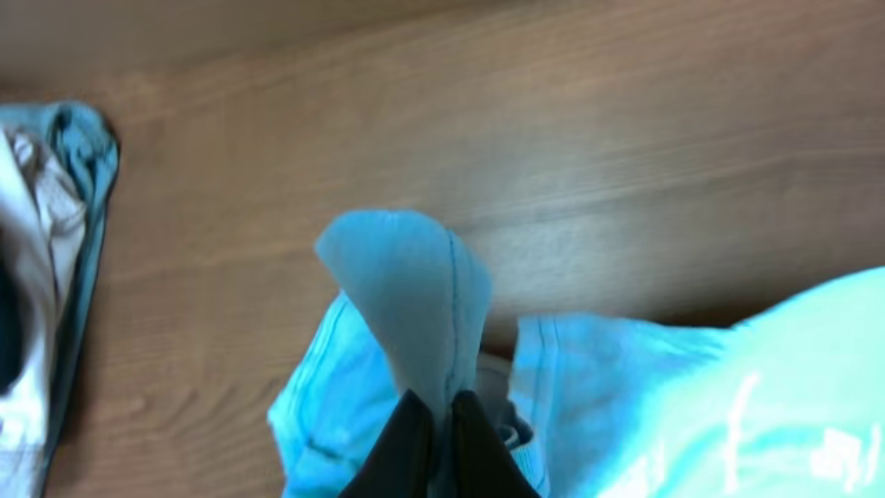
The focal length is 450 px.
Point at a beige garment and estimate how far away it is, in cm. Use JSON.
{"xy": [42, 206], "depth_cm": 29.4}
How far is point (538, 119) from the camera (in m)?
0.330
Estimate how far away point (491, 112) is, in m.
0.333
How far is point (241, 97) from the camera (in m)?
0.347
